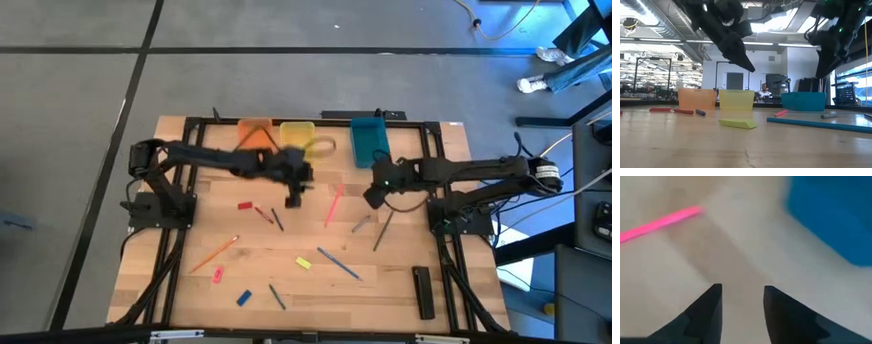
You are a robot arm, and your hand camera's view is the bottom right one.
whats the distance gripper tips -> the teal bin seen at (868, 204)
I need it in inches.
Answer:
About 7.9 inches.
